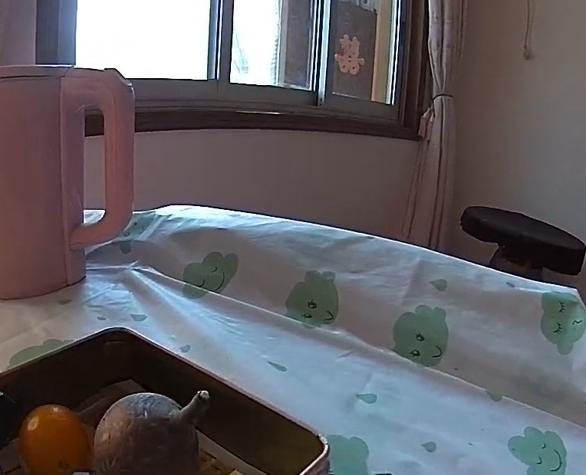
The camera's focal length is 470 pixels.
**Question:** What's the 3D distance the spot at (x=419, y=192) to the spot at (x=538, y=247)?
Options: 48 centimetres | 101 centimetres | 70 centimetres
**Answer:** 70 centimetres

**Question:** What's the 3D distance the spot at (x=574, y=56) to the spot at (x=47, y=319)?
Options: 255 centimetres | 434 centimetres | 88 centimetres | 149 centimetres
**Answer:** 255 centimetres

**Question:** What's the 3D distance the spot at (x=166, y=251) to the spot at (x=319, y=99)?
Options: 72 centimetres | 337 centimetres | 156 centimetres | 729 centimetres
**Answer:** 156 centimetres

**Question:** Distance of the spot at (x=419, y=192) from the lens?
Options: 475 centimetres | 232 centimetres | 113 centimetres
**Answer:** 232 centimetres

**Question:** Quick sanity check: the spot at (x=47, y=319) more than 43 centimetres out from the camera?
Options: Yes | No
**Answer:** No

